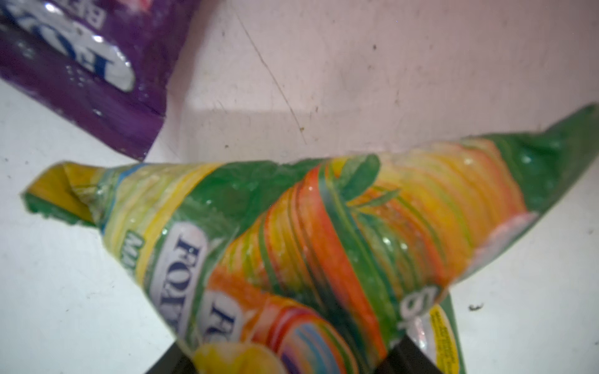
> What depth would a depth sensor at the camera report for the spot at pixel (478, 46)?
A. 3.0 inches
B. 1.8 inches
A
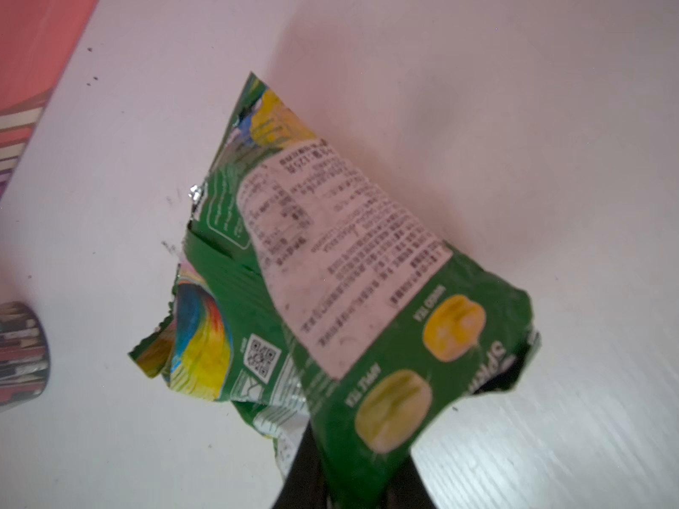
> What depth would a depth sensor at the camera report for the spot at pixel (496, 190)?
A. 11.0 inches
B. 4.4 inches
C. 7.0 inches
B
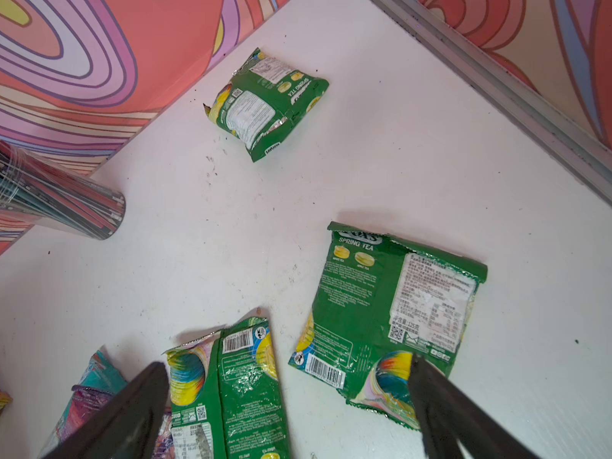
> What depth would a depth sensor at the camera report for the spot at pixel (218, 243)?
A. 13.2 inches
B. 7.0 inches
A
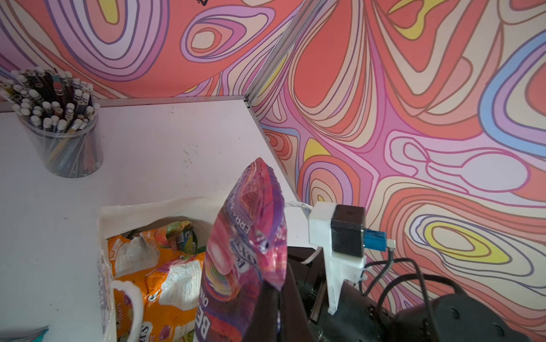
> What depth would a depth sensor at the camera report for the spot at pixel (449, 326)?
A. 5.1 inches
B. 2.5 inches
A
